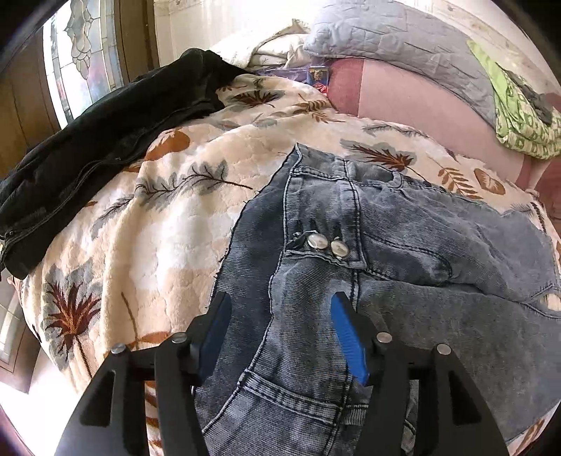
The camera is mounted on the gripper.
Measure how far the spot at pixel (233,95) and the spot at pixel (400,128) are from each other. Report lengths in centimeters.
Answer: 43.4cm
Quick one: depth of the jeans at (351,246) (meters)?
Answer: 0.162m
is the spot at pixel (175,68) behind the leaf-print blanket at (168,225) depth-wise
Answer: yes
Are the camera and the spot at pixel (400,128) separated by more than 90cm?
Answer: no
